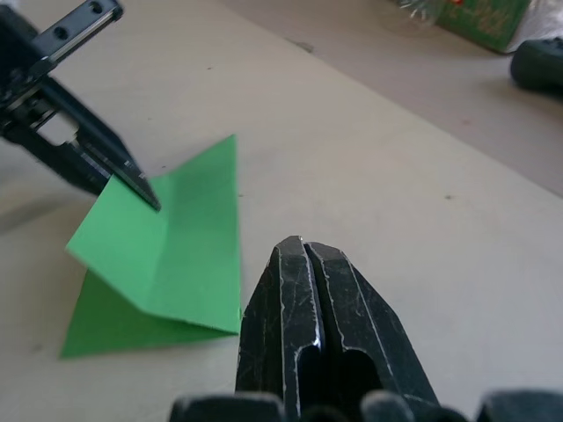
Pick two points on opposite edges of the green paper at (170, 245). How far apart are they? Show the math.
Real size ≈ 7.3 cm
Edge pixels: (68, 249), (239, 243)
Size in pixels = √((239 − 68)² + (249 − 243)²) = 171 px
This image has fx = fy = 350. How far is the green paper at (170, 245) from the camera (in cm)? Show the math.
Depth = focal length × real size ÷ size in pixels = 350 × 7.3 ÷ 171 = 14.9 cm
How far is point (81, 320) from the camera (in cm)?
14.2
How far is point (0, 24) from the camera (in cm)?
13.4
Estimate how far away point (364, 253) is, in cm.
16.8
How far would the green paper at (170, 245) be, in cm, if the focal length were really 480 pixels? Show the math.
Depth = focal length × real size ÷ size in pixels = 480 × 7.3 ÷ 171 = 20.5 cm
